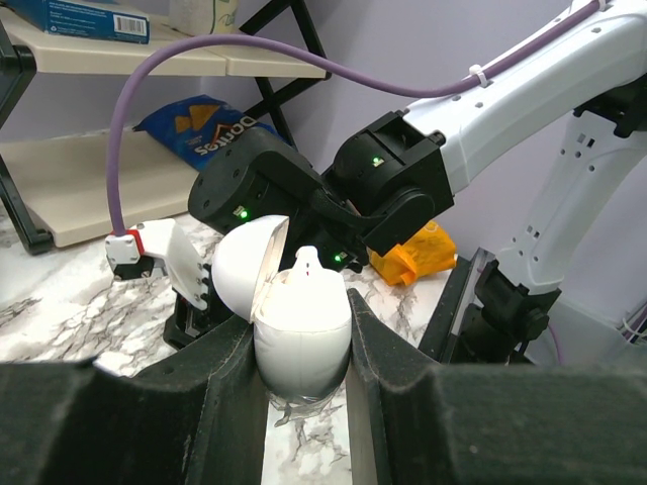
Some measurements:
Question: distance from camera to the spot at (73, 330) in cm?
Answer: 40.3 centimetres

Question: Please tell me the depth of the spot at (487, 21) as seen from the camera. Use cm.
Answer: 64.2 centimetres

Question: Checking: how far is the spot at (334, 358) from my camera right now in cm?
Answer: 9.4 centimetres

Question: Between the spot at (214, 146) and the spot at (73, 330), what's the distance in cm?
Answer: 42.3 centimetres

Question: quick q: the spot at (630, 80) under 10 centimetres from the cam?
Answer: no

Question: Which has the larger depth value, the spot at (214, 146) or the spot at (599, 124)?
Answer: the spot at (214, 146)

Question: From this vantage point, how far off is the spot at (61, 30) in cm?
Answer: 41.4 centimetres

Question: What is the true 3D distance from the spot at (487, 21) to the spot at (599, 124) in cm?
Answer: 39.8 centimetres

